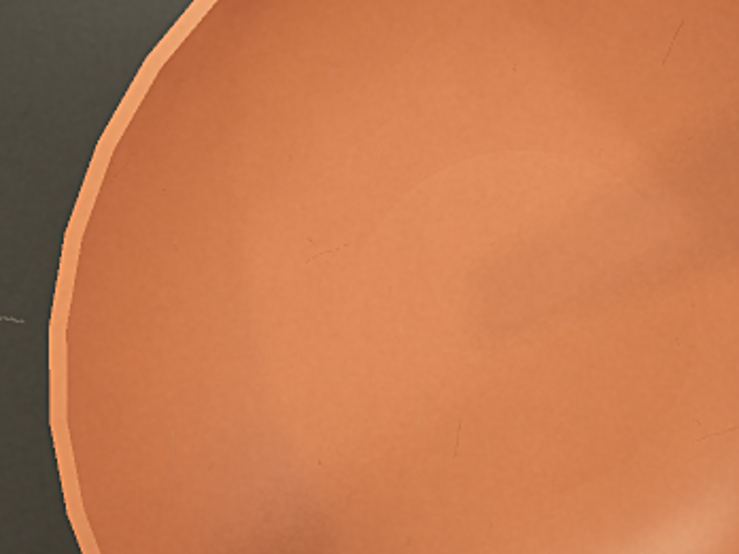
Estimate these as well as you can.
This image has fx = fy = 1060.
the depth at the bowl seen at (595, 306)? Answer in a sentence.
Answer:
Relative to the camera, the bowl seen at (595, 306) sits at a depth of 24.1 cm.
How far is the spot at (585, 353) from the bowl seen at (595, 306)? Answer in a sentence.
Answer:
The distance of the spot at (585, 353) from the bowl seen at (595, 306) is about 1.1 cm.
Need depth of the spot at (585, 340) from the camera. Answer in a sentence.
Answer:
The image puts the spot at (585, 340) at a depth of 24.2 cm.
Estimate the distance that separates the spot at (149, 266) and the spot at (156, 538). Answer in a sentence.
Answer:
Taking depth into account, the spot at (149, 266) and the spot at (156, 538) are 5.3 cm apart.
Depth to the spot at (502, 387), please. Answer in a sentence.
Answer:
The camera sees the spot at (502, 387) at a depth of 24.1 cm.
